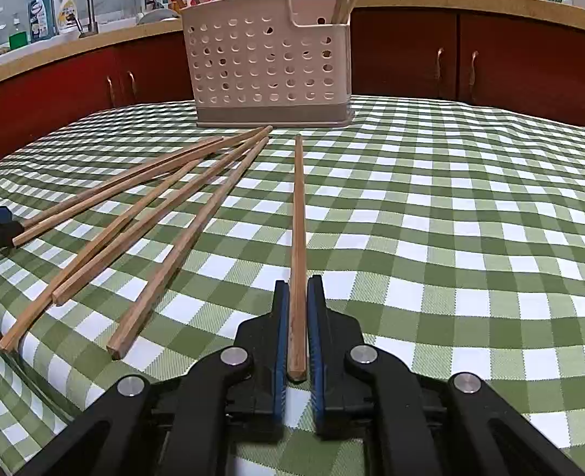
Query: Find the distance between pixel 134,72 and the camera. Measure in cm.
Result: 75.5
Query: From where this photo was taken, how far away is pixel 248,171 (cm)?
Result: 24.8
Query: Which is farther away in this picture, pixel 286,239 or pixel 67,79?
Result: pixel 67,79
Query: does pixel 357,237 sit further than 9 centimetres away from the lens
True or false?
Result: true
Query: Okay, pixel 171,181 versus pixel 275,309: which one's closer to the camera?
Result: pixel 275,309
